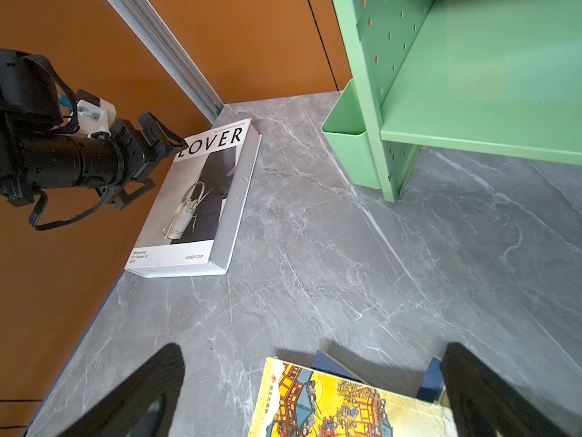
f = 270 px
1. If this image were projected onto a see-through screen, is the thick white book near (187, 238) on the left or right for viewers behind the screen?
right
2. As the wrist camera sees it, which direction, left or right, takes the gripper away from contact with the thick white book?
right
